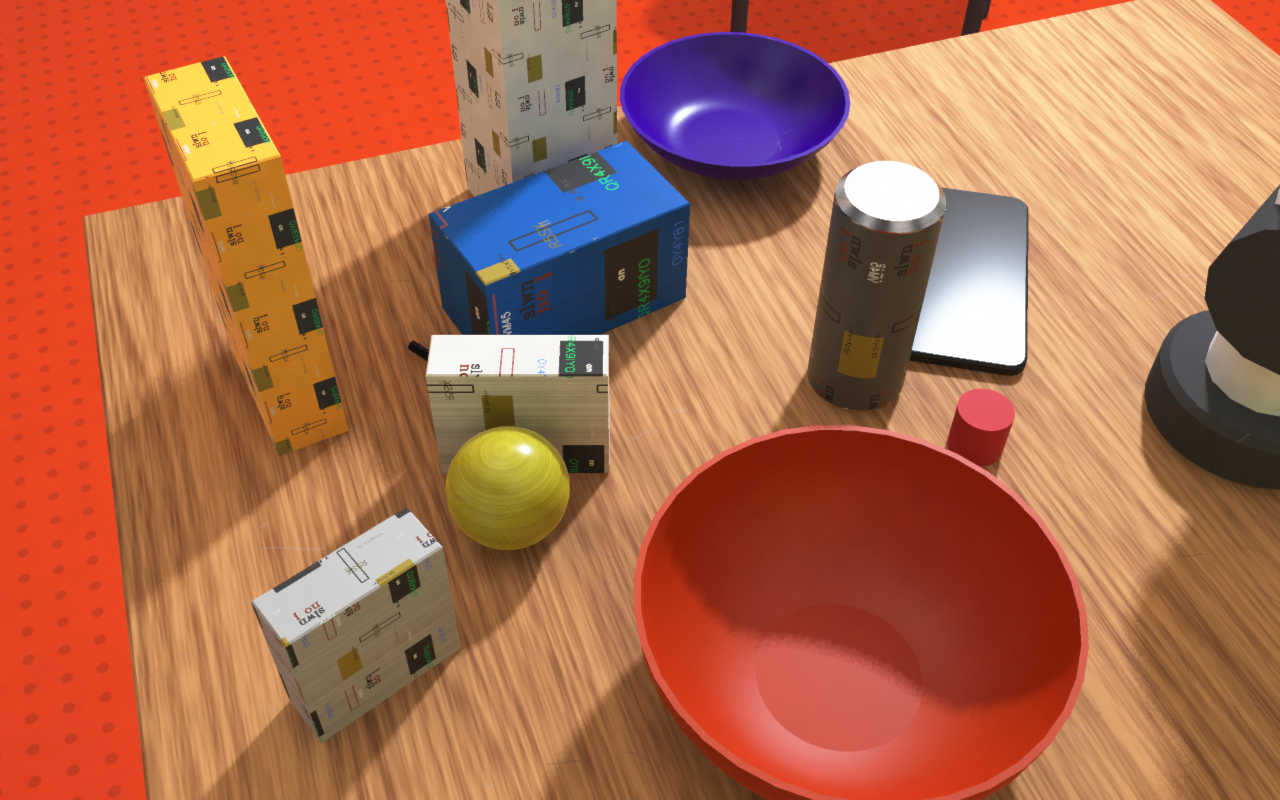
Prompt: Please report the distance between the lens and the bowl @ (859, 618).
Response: I'd say 602 mm.

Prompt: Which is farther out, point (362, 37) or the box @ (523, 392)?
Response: Point (362, 37) is the more distant one.

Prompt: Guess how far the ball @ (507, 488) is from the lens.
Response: That's 590 mm.

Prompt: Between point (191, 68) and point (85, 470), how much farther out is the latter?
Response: Point (85, 470) is 1079 mm farther back.

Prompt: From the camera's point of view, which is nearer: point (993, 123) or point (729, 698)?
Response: Closer: point (729, 698)

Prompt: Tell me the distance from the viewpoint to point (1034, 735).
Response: It's 517 mm away.

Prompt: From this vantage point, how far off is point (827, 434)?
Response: It's 596 mm away.

